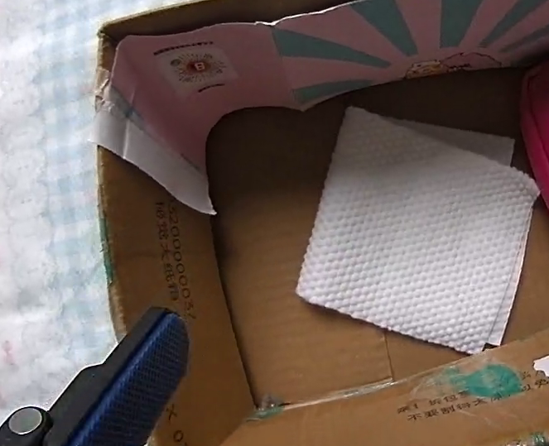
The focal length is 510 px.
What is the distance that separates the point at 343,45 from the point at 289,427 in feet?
0.534

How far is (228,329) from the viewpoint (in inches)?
9.55

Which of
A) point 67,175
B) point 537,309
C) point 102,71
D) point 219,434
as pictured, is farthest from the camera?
point 67,175

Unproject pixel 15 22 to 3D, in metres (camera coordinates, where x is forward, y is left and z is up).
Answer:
(0.308, 0.191, 0.129)

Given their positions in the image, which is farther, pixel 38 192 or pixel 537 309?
pixel 38 192

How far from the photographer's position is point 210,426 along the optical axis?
20.0 cm

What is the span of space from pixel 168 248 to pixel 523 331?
0.580ft

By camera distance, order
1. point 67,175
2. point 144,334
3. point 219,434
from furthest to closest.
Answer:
point 67,175 > point 219,434 > point 144,334

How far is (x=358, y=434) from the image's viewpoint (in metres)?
0.183

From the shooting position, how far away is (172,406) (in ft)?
0.590

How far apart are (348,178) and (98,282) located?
153 mm

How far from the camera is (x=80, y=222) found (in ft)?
0.937

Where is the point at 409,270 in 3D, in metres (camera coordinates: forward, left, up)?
(0.243, -0.065, -0.023)

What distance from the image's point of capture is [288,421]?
0.217 meters

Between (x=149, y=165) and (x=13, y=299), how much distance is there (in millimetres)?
169

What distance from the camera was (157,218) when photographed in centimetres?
20.5

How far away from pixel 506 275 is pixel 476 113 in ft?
0.277

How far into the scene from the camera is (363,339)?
248 millimetres

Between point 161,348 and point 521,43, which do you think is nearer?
point 161,348

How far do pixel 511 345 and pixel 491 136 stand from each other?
106 mm

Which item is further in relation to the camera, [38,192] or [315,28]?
[38,192]

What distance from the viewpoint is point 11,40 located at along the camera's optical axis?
30.7 cm

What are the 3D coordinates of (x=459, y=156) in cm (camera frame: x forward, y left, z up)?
(23.8, -9.0, 3.2)
